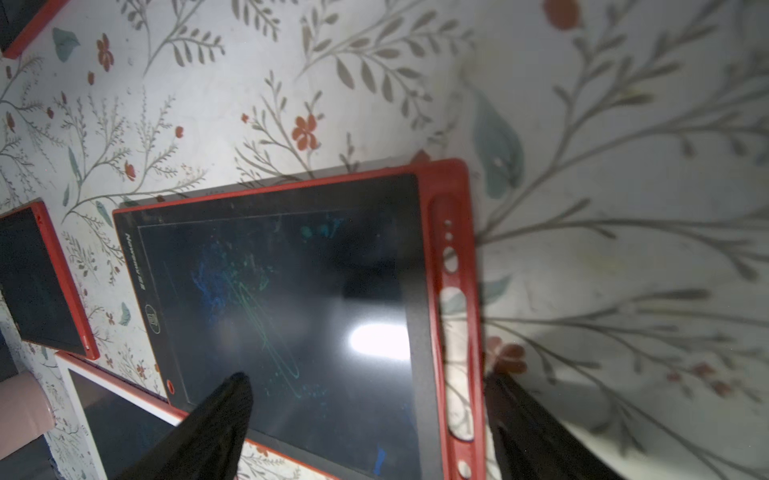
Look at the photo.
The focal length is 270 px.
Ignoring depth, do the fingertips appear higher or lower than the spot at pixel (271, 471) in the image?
The fingertips are higher in the image.

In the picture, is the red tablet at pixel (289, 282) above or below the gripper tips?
The red tablet at pixel (289, 282) appears above the gripper tips in the picture.

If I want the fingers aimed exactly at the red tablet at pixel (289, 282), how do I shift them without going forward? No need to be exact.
Adjust 4 cm left and 1 cm up.

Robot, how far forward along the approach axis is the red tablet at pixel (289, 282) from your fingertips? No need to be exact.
Approx. 4 cm.

